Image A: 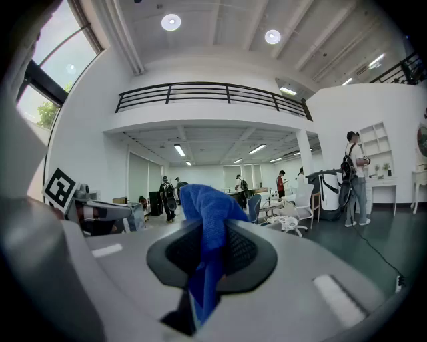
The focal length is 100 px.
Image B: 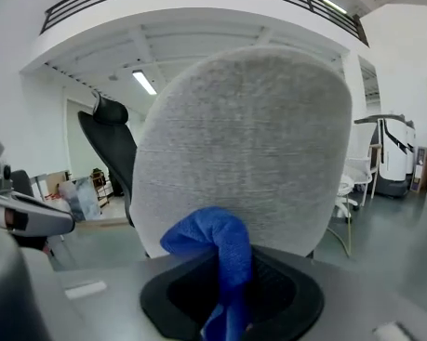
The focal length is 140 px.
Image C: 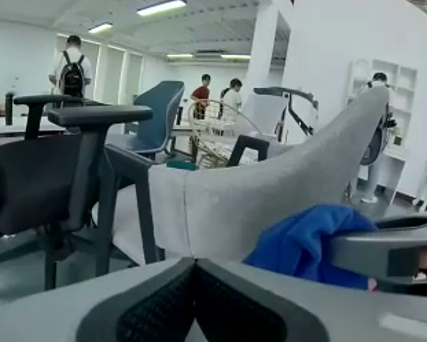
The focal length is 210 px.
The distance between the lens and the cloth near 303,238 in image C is 0.14 metres.
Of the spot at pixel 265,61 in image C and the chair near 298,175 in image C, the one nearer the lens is the chair near 298,175 in image C.
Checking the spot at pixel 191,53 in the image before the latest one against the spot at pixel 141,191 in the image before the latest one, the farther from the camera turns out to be the spot at pixel 191,53 in the image before the latest one.
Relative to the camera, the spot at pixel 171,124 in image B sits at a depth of 0.11 metres.
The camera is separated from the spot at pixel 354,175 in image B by 0.80 metres.
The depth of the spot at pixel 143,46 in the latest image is 4.70 metres.
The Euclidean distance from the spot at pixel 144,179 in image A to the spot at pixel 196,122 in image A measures 3.78 metres.
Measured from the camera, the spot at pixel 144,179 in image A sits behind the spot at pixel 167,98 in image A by 2.03 metres.
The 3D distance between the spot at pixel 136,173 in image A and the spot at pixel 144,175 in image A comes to 0.61 metres.
